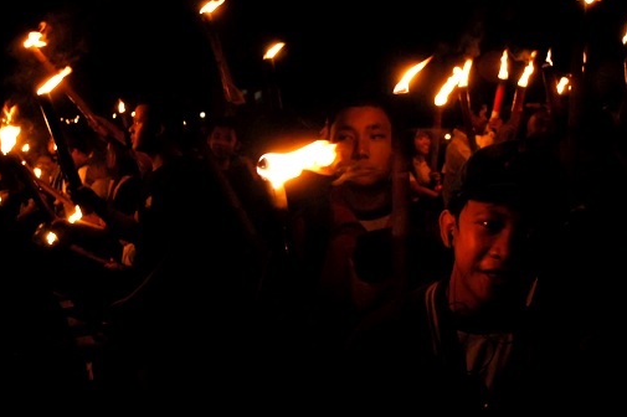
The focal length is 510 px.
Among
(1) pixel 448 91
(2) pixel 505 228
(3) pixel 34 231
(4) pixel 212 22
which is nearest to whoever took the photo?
(2) pixel 505 228

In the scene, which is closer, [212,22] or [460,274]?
[460,274]

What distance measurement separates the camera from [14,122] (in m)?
5.32

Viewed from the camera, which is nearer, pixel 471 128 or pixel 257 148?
pixel 471 128

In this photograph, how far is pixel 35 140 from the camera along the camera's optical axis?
9.25 m

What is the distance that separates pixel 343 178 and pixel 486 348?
203 centimetres

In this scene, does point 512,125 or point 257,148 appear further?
point 257,148

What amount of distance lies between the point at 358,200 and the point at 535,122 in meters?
2.93

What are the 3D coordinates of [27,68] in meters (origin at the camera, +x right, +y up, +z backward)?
(-4.27, 2.09, -7.66)

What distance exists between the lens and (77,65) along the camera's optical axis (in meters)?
7.57

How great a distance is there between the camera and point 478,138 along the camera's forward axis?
20.8 ft

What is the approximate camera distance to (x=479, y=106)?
9.19 m

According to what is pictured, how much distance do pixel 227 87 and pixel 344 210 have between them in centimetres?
132

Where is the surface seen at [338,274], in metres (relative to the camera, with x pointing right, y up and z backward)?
(0.18, -0.49, -3.76)

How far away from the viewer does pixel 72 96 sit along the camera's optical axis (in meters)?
4.76

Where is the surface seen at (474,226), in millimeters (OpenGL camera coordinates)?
(865, -96, -2745)

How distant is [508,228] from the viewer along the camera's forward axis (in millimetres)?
2674

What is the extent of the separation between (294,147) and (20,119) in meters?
6.71

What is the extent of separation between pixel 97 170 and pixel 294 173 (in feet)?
22.8

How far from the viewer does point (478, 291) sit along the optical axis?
2.65m

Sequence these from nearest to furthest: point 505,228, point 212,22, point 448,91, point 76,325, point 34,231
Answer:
point 505,228
point 212,22
point 448,91
point 34,231
point 76,325

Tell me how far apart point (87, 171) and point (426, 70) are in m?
5.36

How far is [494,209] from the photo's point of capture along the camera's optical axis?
2.70 m
